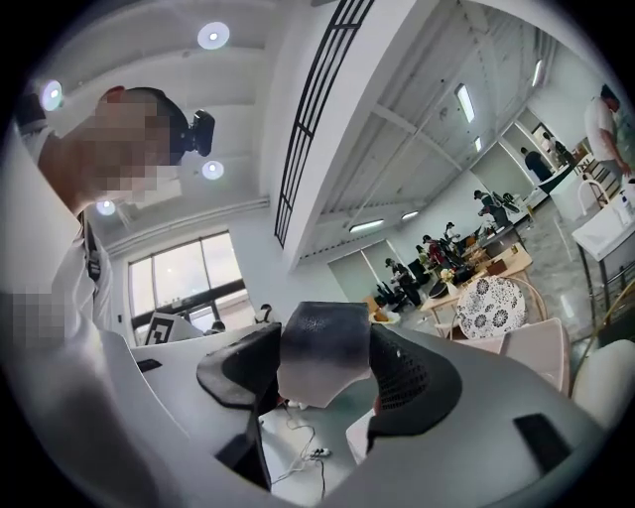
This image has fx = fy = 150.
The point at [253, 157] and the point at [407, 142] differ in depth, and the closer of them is the point at [407, 142].
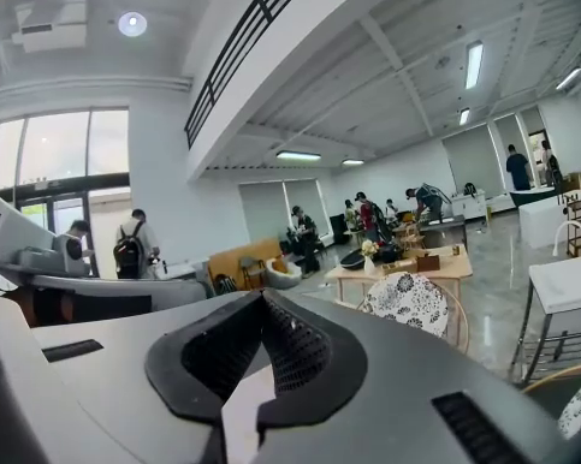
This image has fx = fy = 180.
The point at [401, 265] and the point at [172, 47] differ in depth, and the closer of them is the point at [401, 265].
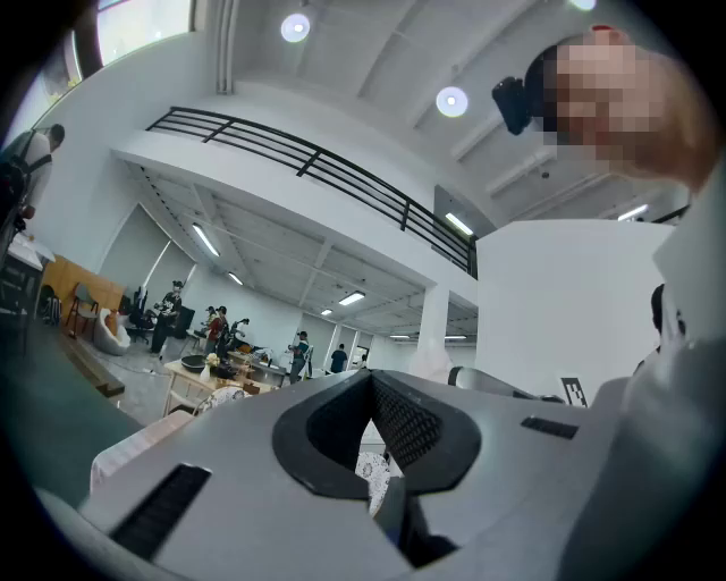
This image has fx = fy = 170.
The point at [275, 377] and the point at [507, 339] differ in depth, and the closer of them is the point at [507, 339].
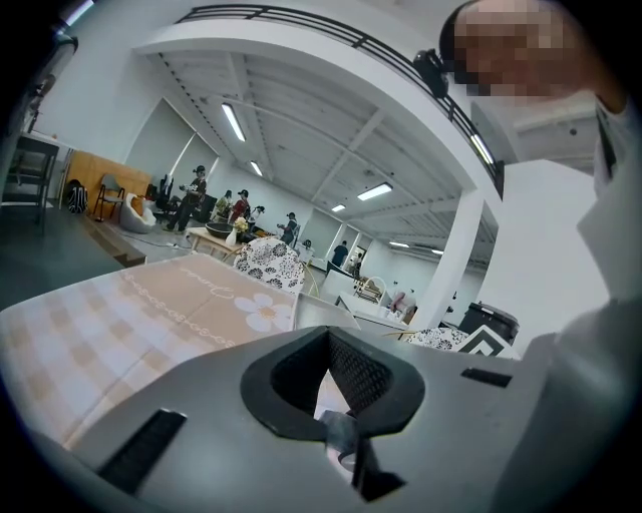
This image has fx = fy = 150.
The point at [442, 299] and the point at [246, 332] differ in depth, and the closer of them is the point at [246, 332].
